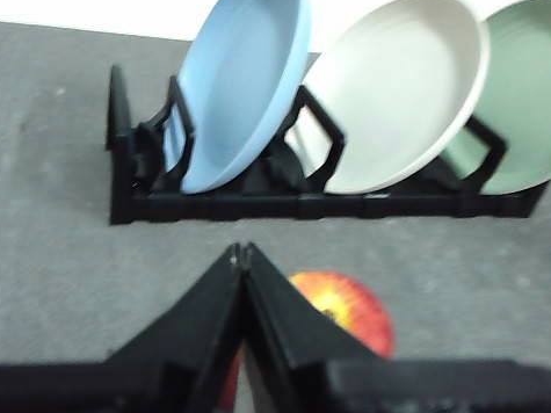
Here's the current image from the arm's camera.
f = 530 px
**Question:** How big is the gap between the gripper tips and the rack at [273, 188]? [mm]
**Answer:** 345

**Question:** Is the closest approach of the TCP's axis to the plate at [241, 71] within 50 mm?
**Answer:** yep

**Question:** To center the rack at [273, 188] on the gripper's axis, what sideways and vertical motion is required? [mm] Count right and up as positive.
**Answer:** [27, -122]

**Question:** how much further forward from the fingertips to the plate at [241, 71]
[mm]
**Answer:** 340

